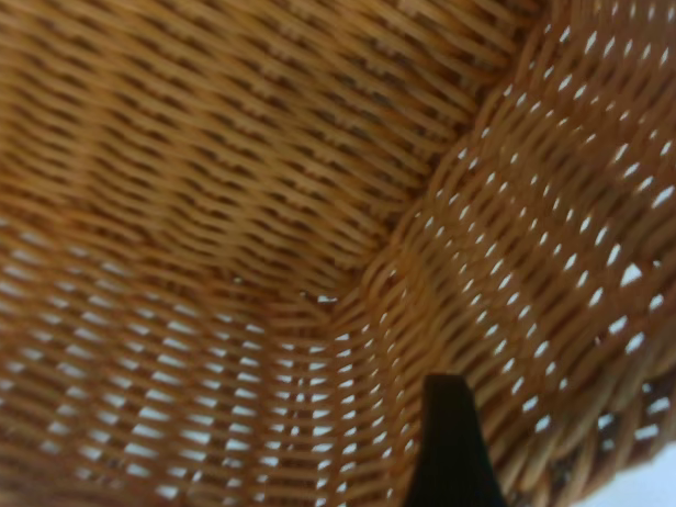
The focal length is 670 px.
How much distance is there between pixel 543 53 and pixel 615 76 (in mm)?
26

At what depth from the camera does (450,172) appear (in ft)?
0.605

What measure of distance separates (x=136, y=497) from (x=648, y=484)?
0.647ft

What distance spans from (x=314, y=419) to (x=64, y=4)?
12.7 cm

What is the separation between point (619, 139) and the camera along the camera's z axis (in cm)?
13.8

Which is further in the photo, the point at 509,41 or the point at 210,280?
the point at 210,280

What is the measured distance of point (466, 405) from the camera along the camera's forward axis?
110 mm

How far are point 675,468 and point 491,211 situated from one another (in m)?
0.158

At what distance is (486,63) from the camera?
17.5 cm

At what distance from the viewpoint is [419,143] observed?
0.186 metres

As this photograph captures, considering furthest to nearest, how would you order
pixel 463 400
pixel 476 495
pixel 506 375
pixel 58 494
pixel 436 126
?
pixel 436 126 > pixel 58 494 > pixel 506 375 > pixel 463 400 > pixel 476 495

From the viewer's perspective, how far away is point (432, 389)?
4.63 inches

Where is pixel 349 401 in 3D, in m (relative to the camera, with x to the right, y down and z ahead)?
(0.003, 0.041, 0.184)

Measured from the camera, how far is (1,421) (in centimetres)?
16.1

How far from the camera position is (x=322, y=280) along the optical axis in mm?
209

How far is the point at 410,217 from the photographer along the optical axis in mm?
193

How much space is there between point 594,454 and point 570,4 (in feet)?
0.340

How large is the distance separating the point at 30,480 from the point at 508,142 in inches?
5.54

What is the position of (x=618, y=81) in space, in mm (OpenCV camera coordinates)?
(59, -37, 144)

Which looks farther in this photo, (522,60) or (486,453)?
(522,60)

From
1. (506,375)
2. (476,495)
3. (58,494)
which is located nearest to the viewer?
(476,495)

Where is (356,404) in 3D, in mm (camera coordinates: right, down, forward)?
(5, 41, 181)
